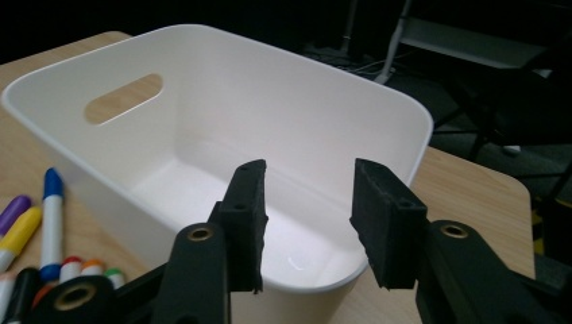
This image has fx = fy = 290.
range to the spot at pixel (279, 165) = 33.1 centimeters
camera-nearest of the spot at pixel (143, 134) and the spot at pixel (398, 70) = the spot at pixel (143, 134)
the spot at pixel (279, 165) ↔ the spot at pixel (398, 70) distance = 196.9 centimeters
